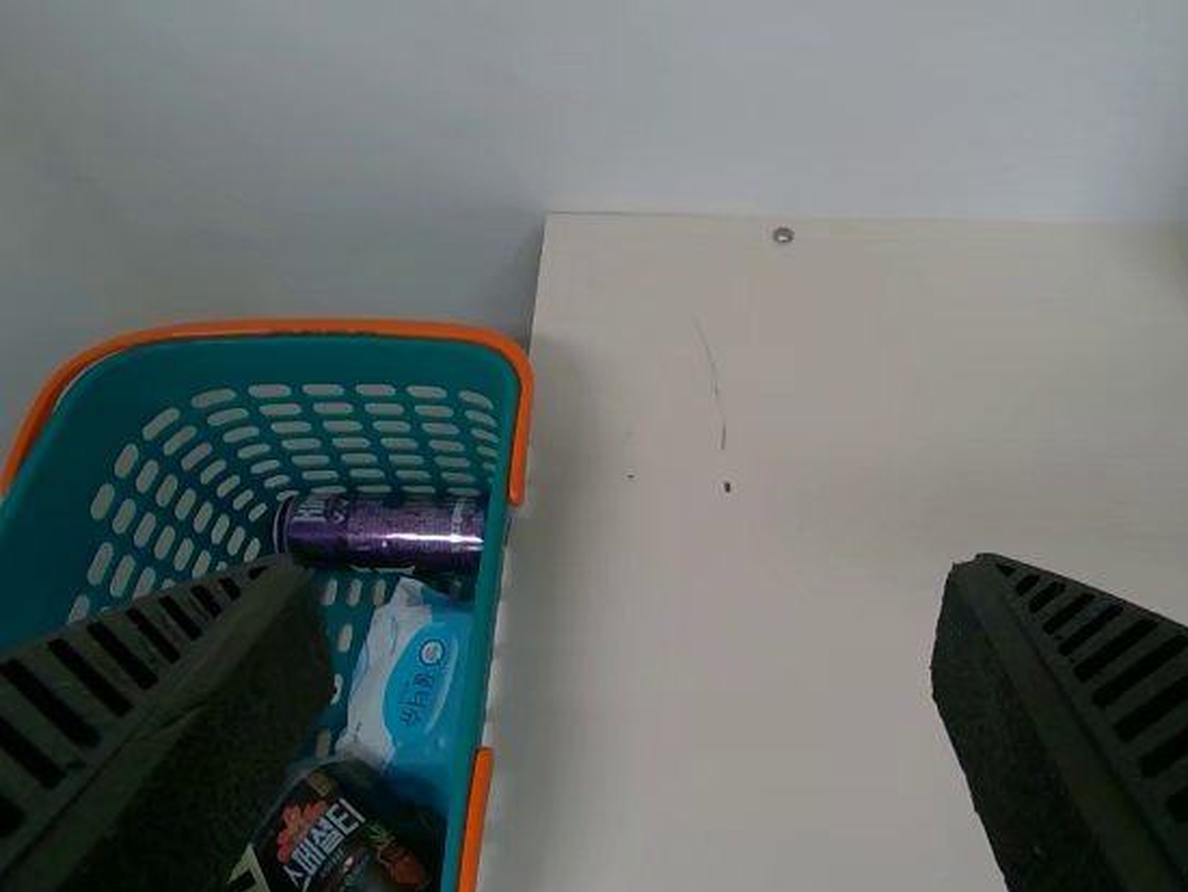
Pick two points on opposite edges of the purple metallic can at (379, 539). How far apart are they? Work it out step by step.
Real size ≈ 5.0 cm
Opposite edges: (379, 497), (379, 569)
Size in the image = 569 - 497 = 72 px
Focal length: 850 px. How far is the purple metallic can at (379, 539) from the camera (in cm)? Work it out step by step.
Depth = focal length × real size / size in the image = 850 × 5.0 / 72 = 59.0 cm
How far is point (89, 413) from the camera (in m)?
0.469
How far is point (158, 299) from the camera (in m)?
0.676
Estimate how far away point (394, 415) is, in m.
0.559
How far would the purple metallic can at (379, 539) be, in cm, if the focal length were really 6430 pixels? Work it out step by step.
Depth = focal length × real size / size in the image = 6430 × 5.0 / 72 = 446.5 cm
